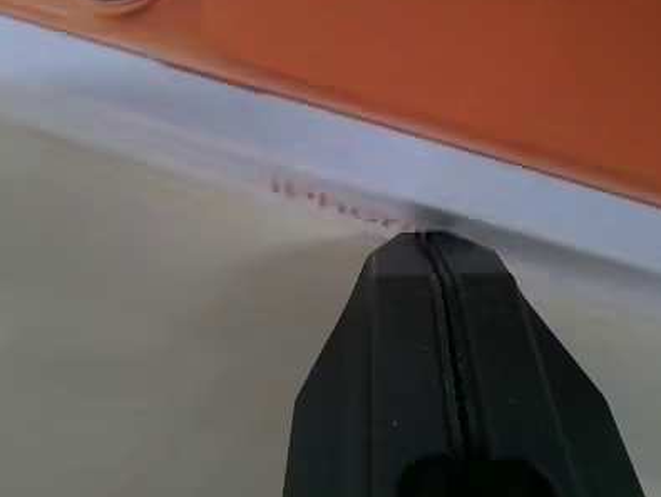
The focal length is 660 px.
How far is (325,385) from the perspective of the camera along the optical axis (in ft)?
0.222

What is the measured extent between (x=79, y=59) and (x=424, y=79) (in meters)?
0.046

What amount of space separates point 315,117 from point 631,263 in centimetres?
4.4

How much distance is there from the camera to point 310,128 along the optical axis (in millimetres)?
85

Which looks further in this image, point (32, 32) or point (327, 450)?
point (32, 32)

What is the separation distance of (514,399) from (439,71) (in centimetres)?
4.4

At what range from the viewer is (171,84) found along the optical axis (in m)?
0.086

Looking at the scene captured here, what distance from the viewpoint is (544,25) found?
3.34 inches

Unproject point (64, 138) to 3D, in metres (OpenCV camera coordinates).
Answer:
(-0.040, -0.017, 0.100)

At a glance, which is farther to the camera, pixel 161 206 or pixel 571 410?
pixel 161 206

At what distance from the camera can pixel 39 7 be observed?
0.088 metres

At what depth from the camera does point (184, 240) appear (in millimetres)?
98

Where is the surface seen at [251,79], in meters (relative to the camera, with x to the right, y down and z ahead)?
(-0.010, -0.022, 0.085)

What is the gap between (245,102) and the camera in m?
0.085

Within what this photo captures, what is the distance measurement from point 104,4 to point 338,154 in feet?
0.124

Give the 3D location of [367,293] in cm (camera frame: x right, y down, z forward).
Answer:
(0.4, 0.5, 7.5)

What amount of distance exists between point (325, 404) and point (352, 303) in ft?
0.044

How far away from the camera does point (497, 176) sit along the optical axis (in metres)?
0.083

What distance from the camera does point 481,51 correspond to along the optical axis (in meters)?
0.085

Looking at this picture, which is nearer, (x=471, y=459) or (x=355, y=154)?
(x=471, y=459)

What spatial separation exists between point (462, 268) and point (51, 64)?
60mm
